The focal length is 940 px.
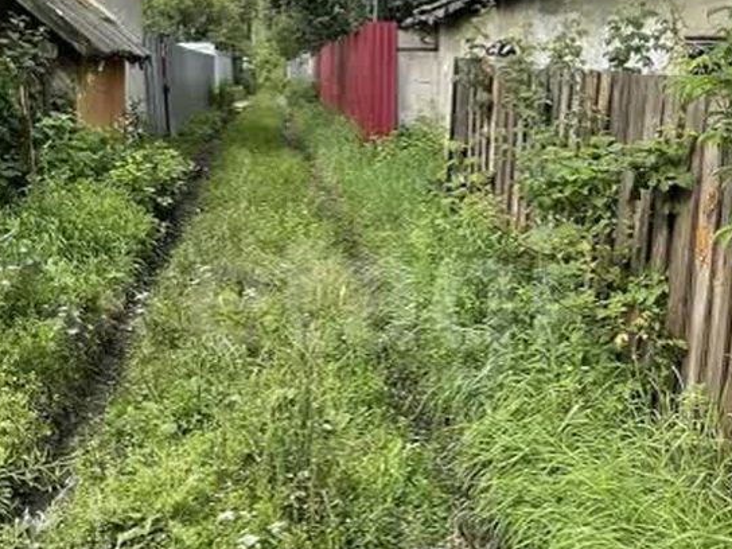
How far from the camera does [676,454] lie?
3.30 meters

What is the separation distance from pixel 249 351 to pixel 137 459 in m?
1.36

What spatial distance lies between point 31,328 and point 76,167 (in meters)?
4.52

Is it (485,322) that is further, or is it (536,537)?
(485,322)

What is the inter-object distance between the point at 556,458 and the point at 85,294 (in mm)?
3863

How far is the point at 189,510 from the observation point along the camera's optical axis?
11.9 feet

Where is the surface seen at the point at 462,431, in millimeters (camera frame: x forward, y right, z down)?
(4069, 421, 687)

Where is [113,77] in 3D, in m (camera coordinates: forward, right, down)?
(12.56, -3.35, -2.61)

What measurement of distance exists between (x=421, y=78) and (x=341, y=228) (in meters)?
6.80

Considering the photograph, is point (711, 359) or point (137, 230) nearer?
point (711, 359)

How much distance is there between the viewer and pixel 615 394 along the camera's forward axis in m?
3.76

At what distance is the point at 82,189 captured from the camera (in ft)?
28.5

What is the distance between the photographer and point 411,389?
486 centimetres

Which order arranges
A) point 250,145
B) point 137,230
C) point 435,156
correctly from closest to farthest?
point 137,230 < point 435,156 < point 250,145

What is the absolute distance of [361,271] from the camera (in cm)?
717

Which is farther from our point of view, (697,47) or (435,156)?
(435,156)

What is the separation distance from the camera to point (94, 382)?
5.42 metres

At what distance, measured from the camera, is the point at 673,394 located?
3649mm

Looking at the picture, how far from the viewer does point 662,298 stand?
3.76m

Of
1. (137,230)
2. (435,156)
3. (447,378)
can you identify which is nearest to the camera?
(447,378)

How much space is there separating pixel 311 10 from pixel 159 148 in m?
15.7

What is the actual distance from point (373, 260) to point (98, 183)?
330 centimetres

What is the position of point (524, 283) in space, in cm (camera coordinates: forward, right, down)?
(473, 80, 5)
